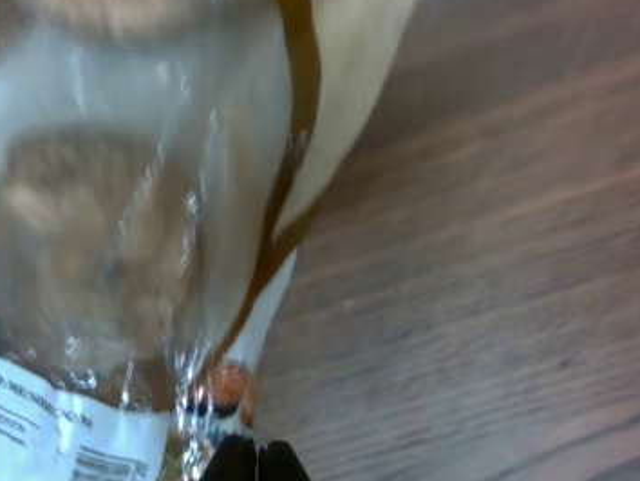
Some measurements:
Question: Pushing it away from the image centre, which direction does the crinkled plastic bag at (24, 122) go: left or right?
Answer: left

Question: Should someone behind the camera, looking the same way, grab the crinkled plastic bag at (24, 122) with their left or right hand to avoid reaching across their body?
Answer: left

